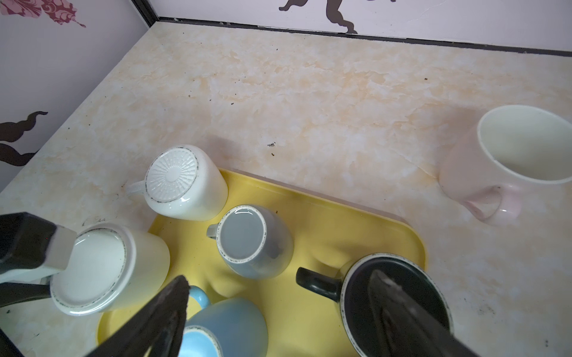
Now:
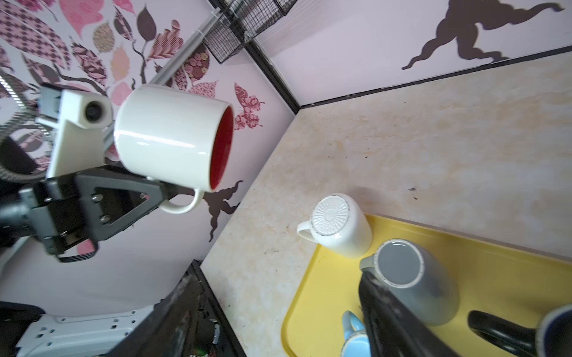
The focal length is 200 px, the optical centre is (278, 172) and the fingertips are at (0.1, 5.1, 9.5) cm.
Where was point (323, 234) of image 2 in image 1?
[159, 201]
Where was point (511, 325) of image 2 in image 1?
[325, 279]
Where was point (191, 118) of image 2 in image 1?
out of view
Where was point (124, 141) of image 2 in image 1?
out of view
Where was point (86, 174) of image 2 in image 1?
out of view
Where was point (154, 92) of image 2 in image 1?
out of view
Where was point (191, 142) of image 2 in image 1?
out of view
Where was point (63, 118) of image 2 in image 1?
out of view
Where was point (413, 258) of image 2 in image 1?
[257, 227]
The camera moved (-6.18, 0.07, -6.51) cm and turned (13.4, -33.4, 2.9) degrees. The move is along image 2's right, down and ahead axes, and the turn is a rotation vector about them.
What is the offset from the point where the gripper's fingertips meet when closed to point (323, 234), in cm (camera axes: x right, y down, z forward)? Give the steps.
Match in image 1: (159, 201)
Lens distortion: small
With the camera's turn undone = (159, 201) rotated by (-13.4, 33.4, -2.9) degrees = (287, 247)
Parallax in x = 287 - 323 = -36 px
Pixels from centre = 287 - 278 = 9 px
Depth = (focal length · move right - pixels from centre · move ahead) / parallax = (200 · (-6.18) - 9 · (-6.51)) / (-36) = (-1236 - (-58.59)) / (-36) = -1177.41 / (-36) = 32.7 cm
Right of the camera ≈ 7.3 cm
Down from the camera ≈ 9.6 cm
Offset = (right, down, depth) - fingertips = (7.3, 9.6, 32.7) - (0.1, 5.1, 9.5) = (7.2, 4.5, 23.2) cm
Is that point where the fingertips would close? no
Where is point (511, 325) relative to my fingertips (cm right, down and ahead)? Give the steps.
Match in image 1: (325, 279)
Lens distortion: small
With the camera's turn undone = (325, 279) rotated by (-13.4, 33.4, -2.9) degrees = (542, 422)
Parallax in y = 422 - 325 = 97 px
Pixels from centre = 422 - 172 = 250 px
Depth = (focal length · move down - pixels from centre · move ahead) / parallax = (200 · 0.07 - 250 · (-6.51)) / 97 = (14 - (-1627.5)) / 97 = 1641.5 / 97 = 16.9 cm
Right of the camera ≈ 19.6 cm
Down from the camera ≈ 12.1 cm
Offset = (right, down, depth) - fingertips = (19.6, 12.1, 16.9) - (0.1, 5.1, 9.5) = (19.5, 7.0, 7.4) cm
Is that point where the fingertips would close? no
